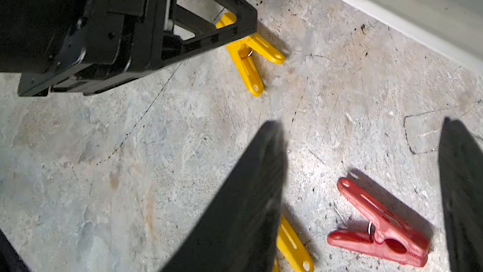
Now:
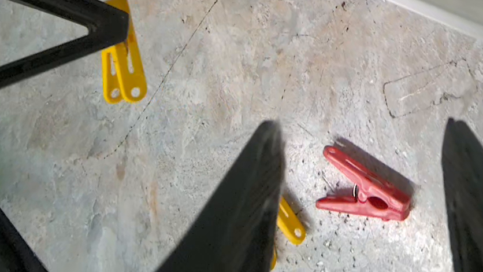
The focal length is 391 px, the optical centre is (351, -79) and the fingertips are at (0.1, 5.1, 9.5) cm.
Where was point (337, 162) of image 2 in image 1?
[351, 197]
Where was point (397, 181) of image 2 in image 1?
[416, 222]
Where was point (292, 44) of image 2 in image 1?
[305, 65]
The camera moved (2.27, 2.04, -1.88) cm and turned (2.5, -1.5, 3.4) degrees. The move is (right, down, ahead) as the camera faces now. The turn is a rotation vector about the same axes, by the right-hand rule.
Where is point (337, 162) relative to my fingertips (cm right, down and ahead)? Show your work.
Match in image 1: (351, 197)
Lens distortion: small
Corrected for the turn = (351, 197) rotated by (-2.5, 1.5, -3.4) degrees = (379, 223)
Shift in y = 223 − 162 = 61 px
Pixels from centre = 223 − (-79) = 302 px
Depth = (focal length × move down − pixels from centre × move ahead) ÷ shift = (391 × 2.04 − 302 × (-1.88)) ÷ 61 = (797.64 − (-567.76)) ÷ 61 = 1365.4 ÷ 61 = 22.4 cm
Right of the camera ≈ -0.8 cm
Down from the camera ≈ 12.9 cm
From the fingertips = (right, down, depth) − fingertips = (-0.8, 12.9, 22.4) − (0.1, 5.1, 9.5) = (-0.9, 7.8, 12.9) cm
Between the fingers? no
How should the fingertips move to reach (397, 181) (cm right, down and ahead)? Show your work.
Match in image 1: (416, 222)
Lens distortion: small
Corrected for the turn = (416, 222) rotated by (-2.5, 1.5, -3.4) degrees = (448, 247)
Shift in y = 247 − 181 = 66 px
Pixels from centre = 247 − (-79) = 326 px
Depth = (focal length × move down − pixels from centre × move ahead) ÷ shift = (391 × 2.04 − 326 × (-1.88)) ÷ 66 = (797.64 − (-612.88)) ÷ 66 = 1410.52 ÷ 66 = 21.4 cm
Right of the camera ≈ 2.5 cm
Down from the camera ≈ 13.3 cm
From the fingertips = (right, down, depth) − fingertips = (2.5, 13.3, 21.4) − (0.1, 5.1, 9.5) = (2.4, 8.2, 11.9) cm
Between the fingers? no
